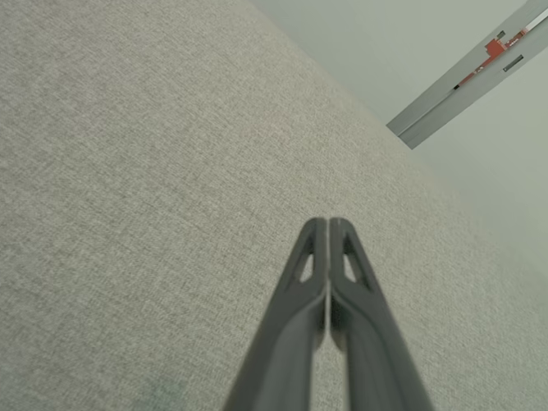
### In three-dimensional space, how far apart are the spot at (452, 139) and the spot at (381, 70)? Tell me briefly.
Roughly 19.0cm in a straight line.

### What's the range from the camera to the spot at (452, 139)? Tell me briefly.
About 72.6cm from the camera.

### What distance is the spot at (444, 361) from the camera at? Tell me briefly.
Somewhere near 25.0cm.

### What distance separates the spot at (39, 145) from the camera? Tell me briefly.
Its depth is about 17.8cm.

